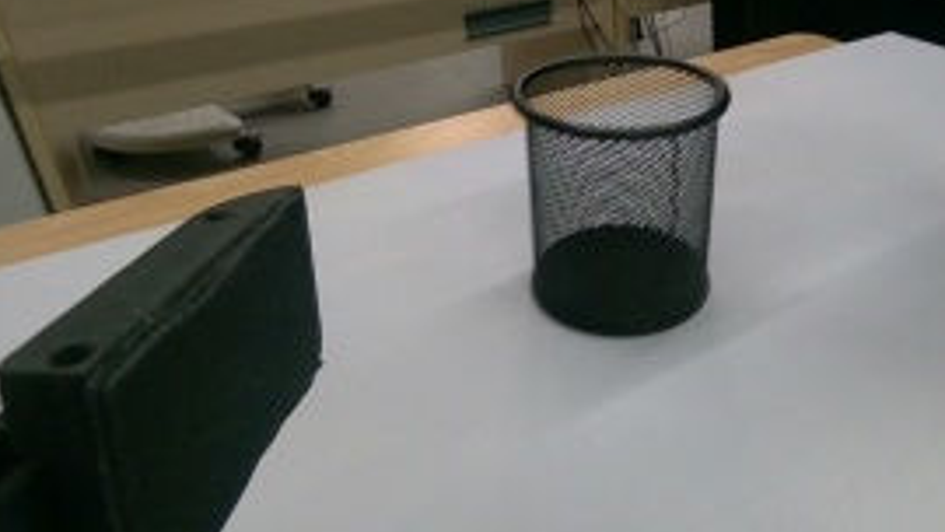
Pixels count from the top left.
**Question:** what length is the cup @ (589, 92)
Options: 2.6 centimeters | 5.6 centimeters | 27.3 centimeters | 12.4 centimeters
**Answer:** 12.4 centimeters

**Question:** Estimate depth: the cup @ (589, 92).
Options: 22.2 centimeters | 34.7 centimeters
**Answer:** 34.7 centimeters

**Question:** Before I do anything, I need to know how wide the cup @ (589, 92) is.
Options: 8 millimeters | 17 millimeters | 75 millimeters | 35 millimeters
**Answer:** 75 millimeters

